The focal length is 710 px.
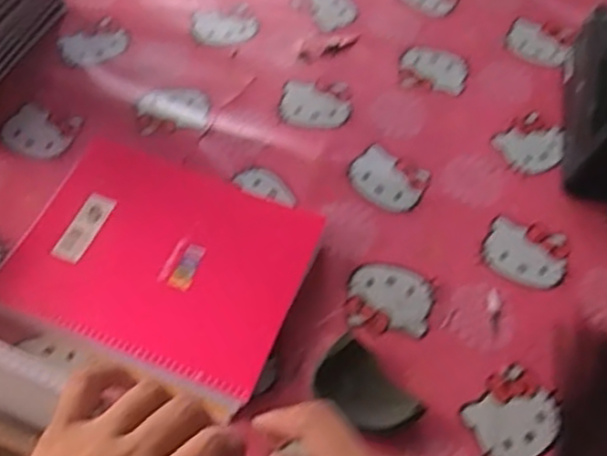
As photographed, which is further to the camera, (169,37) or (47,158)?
(169,37)

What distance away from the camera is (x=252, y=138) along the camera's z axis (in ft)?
2.468

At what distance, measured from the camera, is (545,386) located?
2.023ft

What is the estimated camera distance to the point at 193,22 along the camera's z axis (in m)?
0.848

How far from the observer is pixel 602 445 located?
0.592 metres

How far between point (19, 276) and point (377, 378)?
1.073 feet

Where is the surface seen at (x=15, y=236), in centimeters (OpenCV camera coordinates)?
(-27.2, 0.8, 65.1)

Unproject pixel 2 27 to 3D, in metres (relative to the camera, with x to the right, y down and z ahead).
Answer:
(-0.323, -0.214, 0.739)

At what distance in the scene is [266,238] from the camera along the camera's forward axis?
0.659 metres

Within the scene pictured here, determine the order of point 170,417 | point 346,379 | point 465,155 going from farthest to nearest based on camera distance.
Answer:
point 465,155, point 346,379, point 170,417

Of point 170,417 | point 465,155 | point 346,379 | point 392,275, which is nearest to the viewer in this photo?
point 170,417

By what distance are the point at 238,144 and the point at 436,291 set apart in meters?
0.256

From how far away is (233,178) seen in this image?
0.716 metres

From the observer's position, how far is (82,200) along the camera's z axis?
66.4cm

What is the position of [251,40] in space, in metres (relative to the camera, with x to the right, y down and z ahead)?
(-0.063, -0.224, 0.842)

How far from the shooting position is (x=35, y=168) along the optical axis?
70.7 cm

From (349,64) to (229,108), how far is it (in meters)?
0.154

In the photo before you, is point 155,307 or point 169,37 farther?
point 169,37

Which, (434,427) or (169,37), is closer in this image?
(434,427)

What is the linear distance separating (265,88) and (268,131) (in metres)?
0.064

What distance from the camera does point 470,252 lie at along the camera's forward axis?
69.4 cm

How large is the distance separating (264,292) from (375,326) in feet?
0.349

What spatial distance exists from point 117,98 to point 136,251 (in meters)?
0.220
